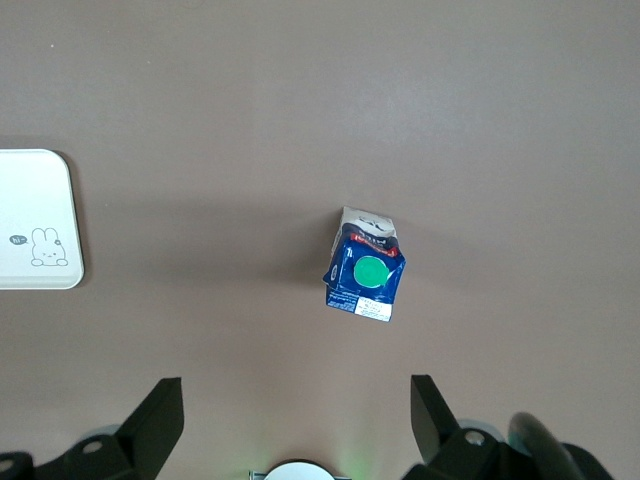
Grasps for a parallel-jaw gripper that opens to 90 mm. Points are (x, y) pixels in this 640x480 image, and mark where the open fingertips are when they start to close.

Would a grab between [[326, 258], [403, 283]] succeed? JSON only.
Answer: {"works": true}

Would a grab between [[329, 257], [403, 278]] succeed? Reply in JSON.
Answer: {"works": true}

